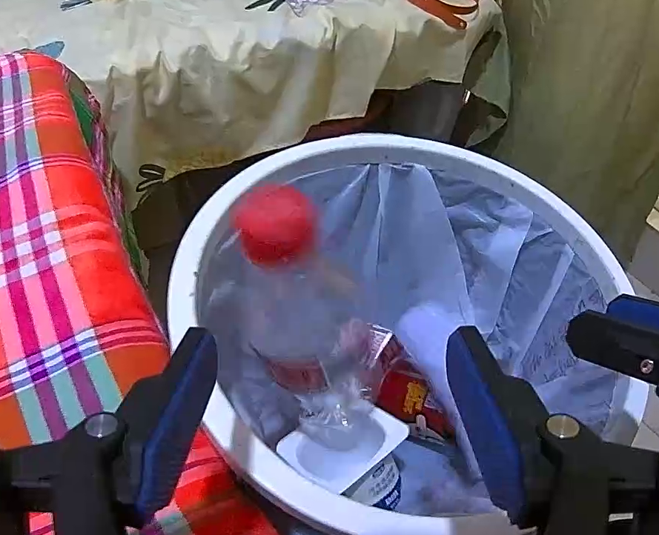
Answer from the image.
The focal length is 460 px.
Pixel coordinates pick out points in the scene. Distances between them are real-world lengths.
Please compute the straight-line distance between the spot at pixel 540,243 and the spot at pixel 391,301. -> That's roughly 11.9 centimetres.
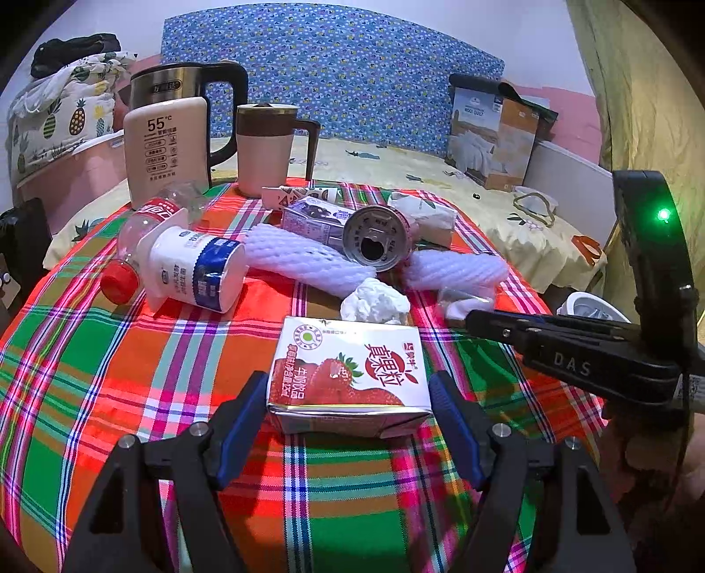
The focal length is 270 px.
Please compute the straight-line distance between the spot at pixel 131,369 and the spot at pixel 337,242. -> That's roughly 18.9 centimetres.
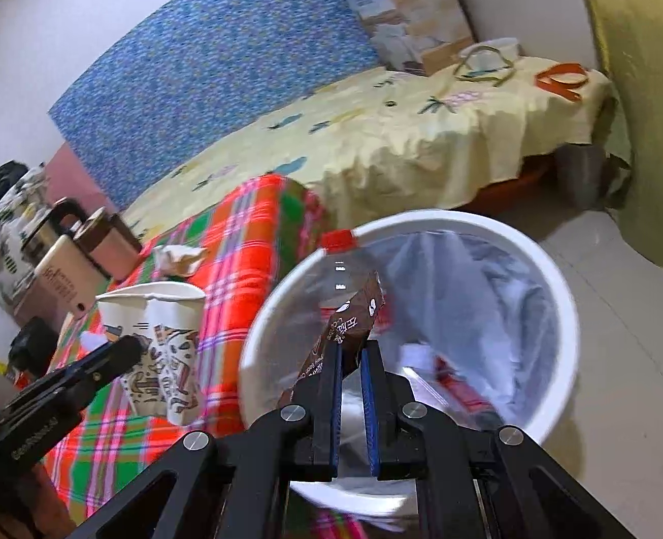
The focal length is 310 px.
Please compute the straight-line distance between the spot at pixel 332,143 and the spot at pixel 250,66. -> That's roughly 89.6 centimetres.
